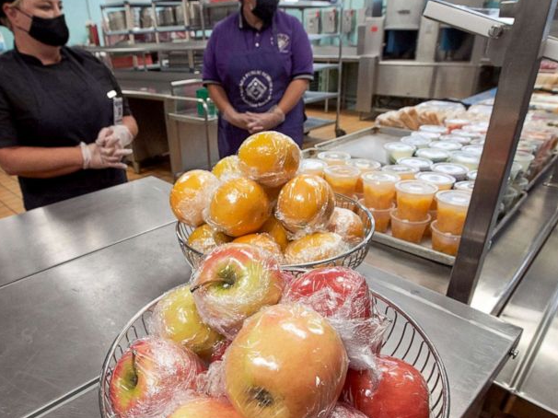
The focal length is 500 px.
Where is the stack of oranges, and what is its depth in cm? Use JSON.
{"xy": [266, 204], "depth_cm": 57.7}
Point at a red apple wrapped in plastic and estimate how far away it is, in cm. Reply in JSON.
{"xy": [285, 370], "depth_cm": 32.9}
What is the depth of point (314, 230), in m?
0.575
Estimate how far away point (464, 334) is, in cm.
57.4
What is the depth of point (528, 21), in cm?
48.6
